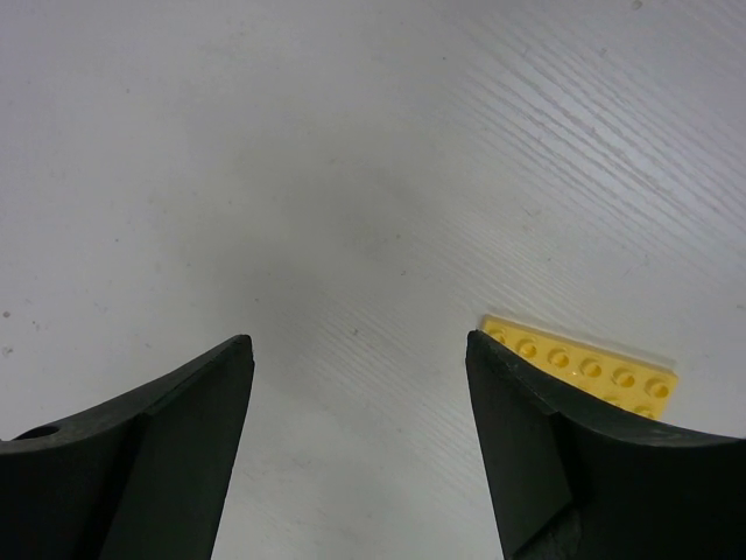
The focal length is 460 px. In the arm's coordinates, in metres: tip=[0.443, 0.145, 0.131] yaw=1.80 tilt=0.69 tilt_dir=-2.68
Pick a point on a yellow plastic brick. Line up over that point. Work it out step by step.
Yellow plastic brick: pixel (635, 385)
Going straight down, the gripper lands at: (400, 283)
Offset right in the image ≈ 0.116 m
Offset up in the image ≈ -0.045 m
Image right, in the arm's axes = (cos(yaw), sin(yaw)) = (cos(1.80), sin(1.80)) = (-0.227, 0.974)
Image up, in the arm's axes = (-sin(yaw), cos(yaw)) = (-0.974, -0.227)
Move = offset right × image right + offset up × image up = 0.116 × (-0.227, 0.974) + (-0.045) × (-0.974, -0.227) = (0.017, 0.123) m
New position = tip + move = (0.443, 0.145) + (0.017, 0.123) = (0.460, 0.268) m
Distance to move = √(0.017² + 0.123²) = 0.124 m
Lined up before moving (within 0.02 m)? 0.124 ≥ 0.02, so no
